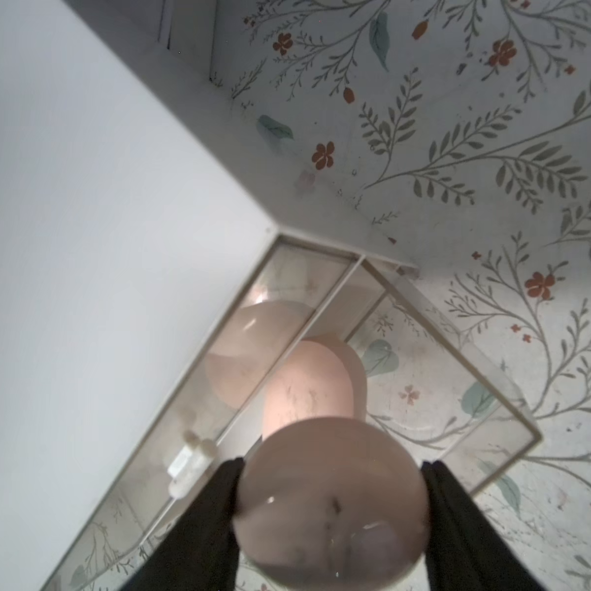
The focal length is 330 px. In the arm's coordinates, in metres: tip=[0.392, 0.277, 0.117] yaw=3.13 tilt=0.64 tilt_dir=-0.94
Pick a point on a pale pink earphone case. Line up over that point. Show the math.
Pale pink earphone case: pixel (331, 507)
Where the gripper would land: (338, 478)
Error right in the picture ≈ 0.008 m (measured parallel to the ground, though from here the point appears left of the landing spot)
Error up in the picture ≈ 0.005 m (measured parallel to the ground, though from here the point appears below the landing spot)
Picture right, in the arm's axes = (cos(yaw), sin(yaw)) = (cos(3.13), sin(3.13)) = (-1.000, 0.012)
Picture up, in the arm's axes = (-sin(yaw), cos(yaw)) = (-0.012, -1.000)
Move = error right * picture right + error up * picture up = 0.008 * (-1.000, 0.012) + 0.005 * (-0.012, -1.000) = (-0.008, -0.005) m
Goal = tip + move = (0.392, 0.277) + (-0.008, -0.005) = (0.384, 0.272) m
Distance to move = sqrt((-0.008)^2 + (-0.005)^2) = 0.009 m
Already lined up (within 0.02 m)? 0.009 < 0.02, so yes
